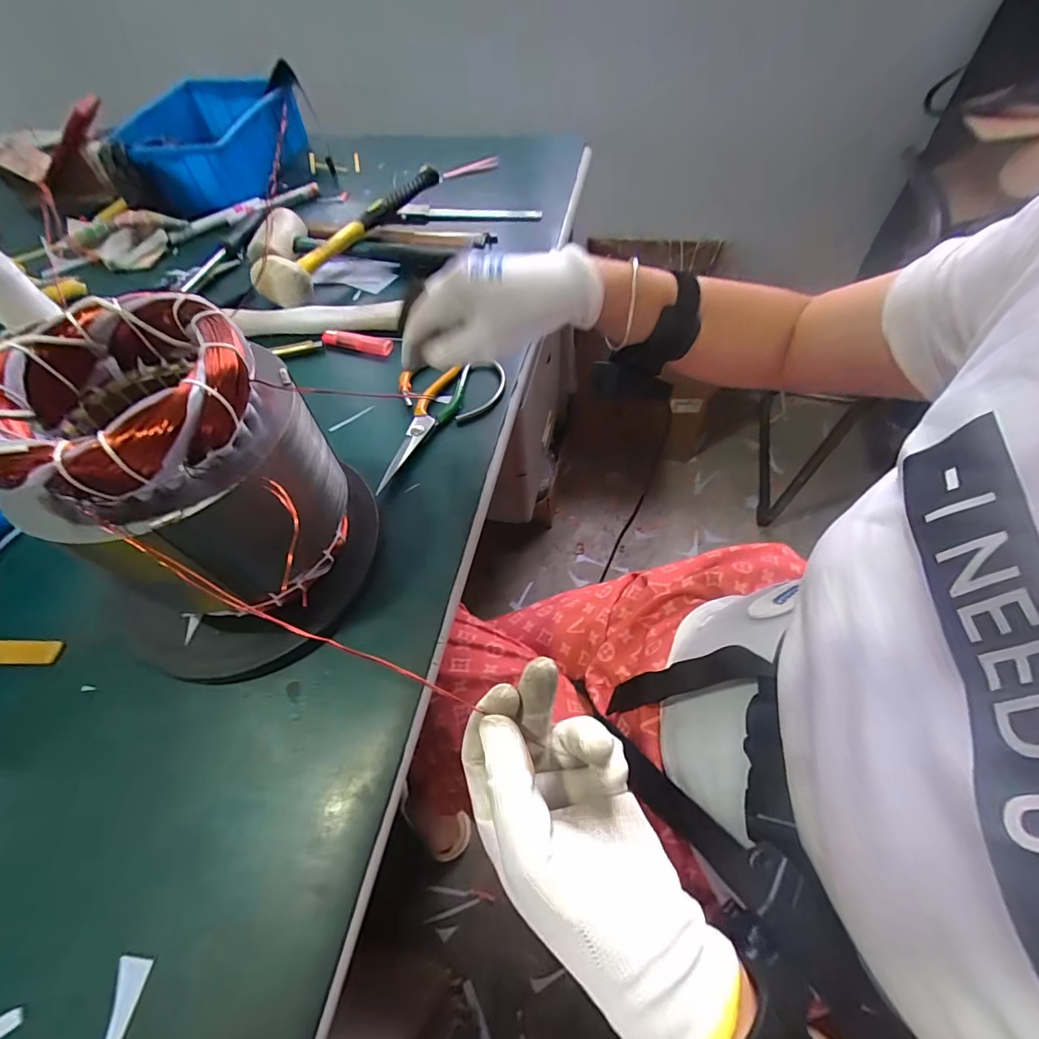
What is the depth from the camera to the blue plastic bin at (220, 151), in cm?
72.5
